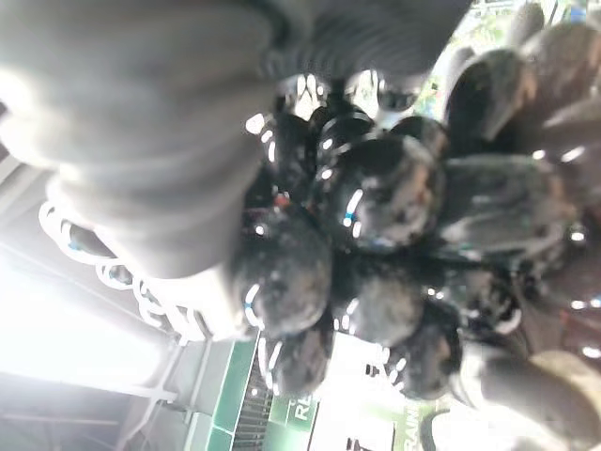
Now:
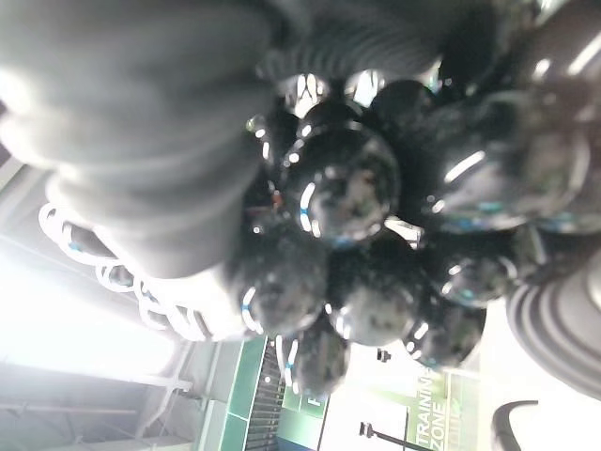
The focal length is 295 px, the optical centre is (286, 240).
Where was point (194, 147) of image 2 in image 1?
on the gripper
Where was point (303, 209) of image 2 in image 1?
moved
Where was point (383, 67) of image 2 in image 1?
on the gripper
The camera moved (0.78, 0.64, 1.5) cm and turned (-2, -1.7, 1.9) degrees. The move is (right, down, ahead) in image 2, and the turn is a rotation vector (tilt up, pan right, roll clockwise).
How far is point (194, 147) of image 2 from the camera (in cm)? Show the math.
In image 1: it moves with the camera, so can't triangulate
Depth by eye ≈ 5.5 cm
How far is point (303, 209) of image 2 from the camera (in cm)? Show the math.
In image 1: it moved, so can't triangulate
Depth by eye ≈ 7.0 cm
